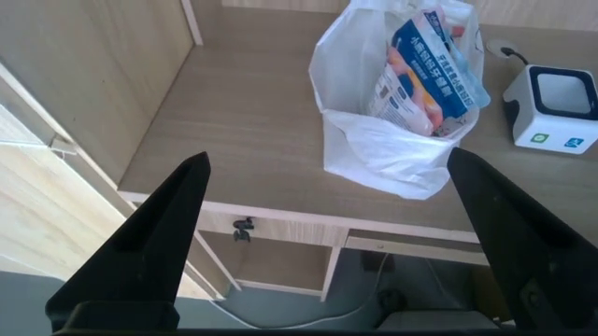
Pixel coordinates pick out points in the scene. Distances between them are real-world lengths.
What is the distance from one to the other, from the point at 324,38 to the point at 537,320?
0.464 m

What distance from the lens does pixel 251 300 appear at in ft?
3.159

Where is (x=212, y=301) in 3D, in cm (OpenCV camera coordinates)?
(-25.3, 38.6, 96.0)

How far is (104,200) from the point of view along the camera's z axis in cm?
39.8

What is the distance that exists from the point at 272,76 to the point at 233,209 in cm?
24.6

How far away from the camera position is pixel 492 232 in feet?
0.323

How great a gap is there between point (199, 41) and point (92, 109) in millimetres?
277

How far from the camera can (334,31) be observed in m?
0.472

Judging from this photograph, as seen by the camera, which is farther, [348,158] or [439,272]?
[439,272]

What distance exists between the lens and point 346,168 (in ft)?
1.246

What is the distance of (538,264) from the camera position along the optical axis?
0.263 ft

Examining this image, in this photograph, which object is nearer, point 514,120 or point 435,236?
point 435,236

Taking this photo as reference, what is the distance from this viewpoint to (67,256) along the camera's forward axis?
66.7 cm

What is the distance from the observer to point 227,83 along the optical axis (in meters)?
0.510

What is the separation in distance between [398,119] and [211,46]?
380 millimetres

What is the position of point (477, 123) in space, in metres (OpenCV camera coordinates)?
(0.273, -0.077, 0.463)

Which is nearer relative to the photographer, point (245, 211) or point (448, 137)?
point (448, 137)

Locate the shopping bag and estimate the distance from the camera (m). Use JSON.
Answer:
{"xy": [397, 140], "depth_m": 0.336}
